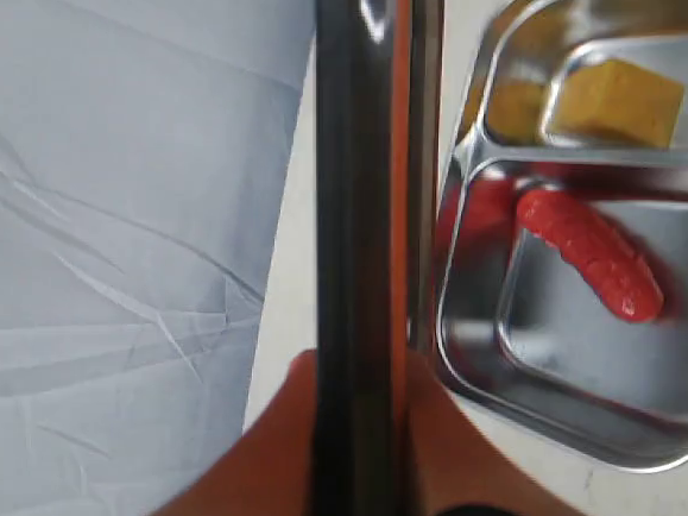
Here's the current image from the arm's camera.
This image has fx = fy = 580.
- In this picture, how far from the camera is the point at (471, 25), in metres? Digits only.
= 0.395
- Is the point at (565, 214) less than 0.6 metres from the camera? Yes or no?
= Yes.
